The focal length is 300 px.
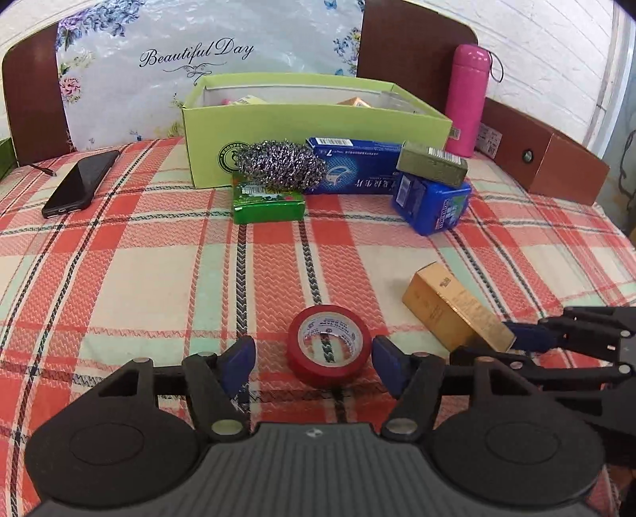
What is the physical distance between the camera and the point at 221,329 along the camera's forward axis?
17.1 centimetres

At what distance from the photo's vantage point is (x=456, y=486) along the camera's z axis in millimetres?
38

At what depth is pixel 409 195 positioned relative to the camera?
269mm

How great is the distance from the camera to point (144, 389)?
0.240 feet

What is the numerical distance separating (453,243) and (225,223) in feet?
0.70

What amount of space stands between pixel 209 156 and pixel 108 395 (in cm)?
23.6

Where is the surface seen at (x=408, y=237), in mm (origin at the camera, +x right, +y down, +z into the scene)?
(84, -20, 265)

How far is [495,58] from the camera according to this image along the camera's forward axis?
0.39m

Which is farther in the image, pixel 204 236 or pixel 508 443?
pixel 204 236

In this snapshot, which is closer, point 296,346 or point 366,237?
point 296,346

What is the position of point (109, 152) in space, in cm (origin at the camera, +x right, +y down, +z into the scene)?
(-29.4, -15.3, 32.4)

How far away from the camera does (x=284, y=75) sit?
1.134 feet

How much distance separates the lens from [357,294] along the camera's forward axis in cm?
20.5

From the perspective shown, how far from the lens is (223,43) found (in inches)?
12.72

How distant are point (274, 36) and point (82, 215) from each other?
339 millimetres

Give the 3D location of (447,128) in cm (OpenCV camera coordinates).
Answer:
(14.4, -14.6, 28.6)

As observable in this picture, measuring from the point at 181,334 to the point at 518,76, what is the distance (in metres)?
0.70

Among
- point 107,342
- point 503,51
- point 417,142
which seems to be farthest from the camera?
point 503,51

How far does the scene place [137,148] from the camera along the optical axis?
1.153 feet

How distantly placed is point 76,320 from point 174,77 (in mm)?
366

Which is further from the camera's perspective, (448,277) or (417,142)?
(417,142)

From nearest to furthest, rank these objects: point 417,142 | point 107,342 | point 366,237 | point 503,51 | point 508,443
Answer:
point 508,443
point 107,342
point 366,237
point 417,142
point 503,51

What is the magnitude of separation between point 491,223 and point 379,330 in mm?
221
